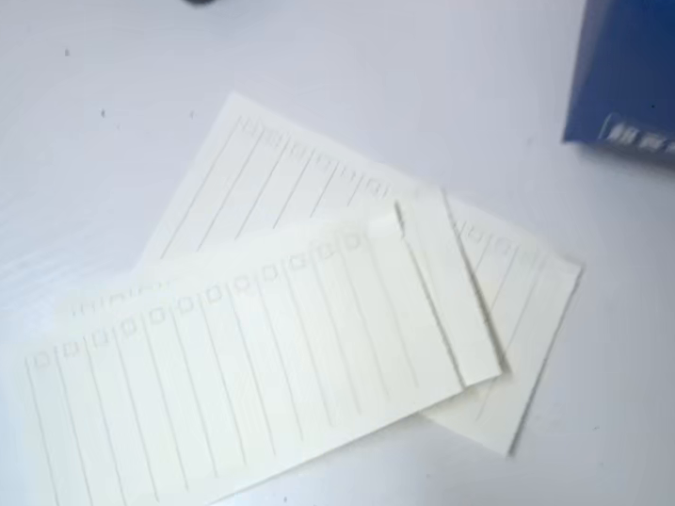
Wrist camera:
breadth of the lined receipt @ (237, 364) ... 7.3 cm
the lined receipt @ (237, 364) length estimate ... 13.7 cm
